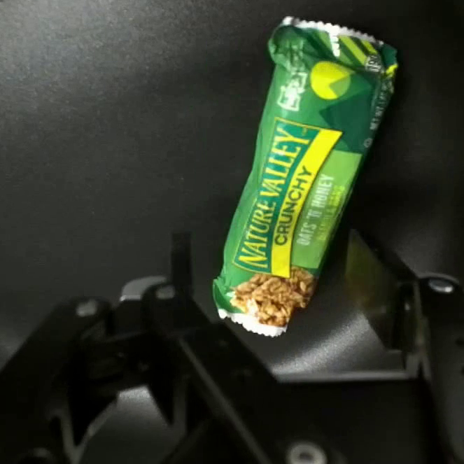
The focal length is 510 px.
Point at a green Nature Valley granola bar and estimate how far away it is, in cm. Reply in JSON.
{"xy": [336, 66], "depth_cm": 17.9}
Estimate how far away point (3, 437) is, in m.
0.081
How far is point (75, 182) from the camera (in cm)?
22.7
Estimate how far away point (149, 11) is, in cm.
19.3
